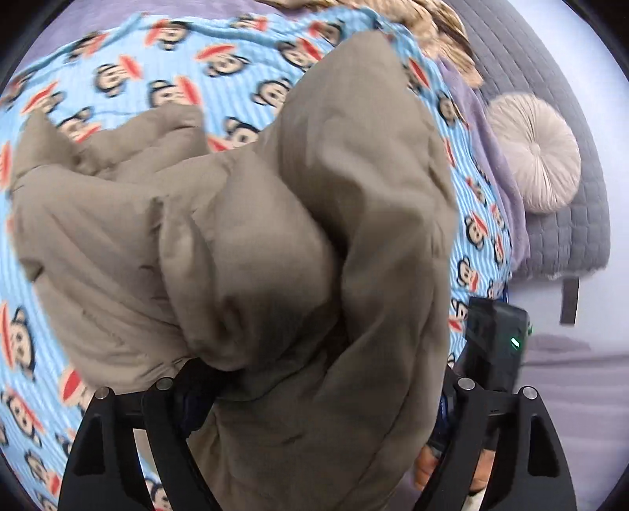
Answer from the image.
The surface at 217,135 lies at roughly 24.3cm from the camera.
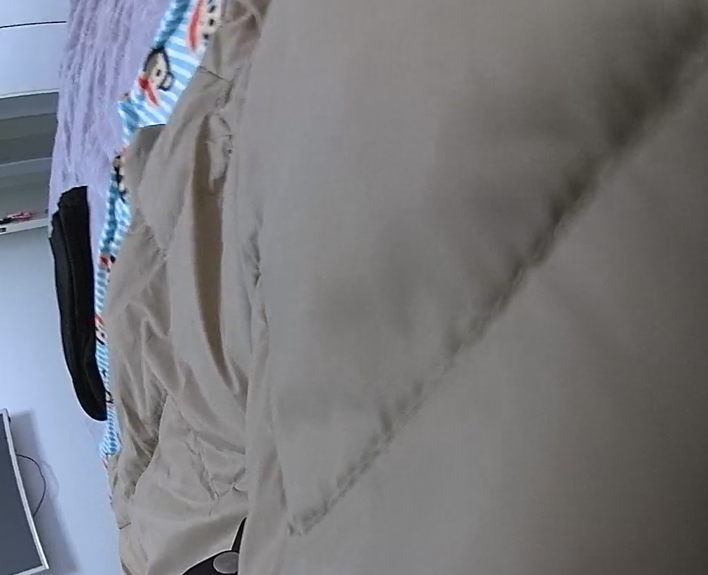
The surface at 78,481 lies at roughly 142.7cm from the camera.
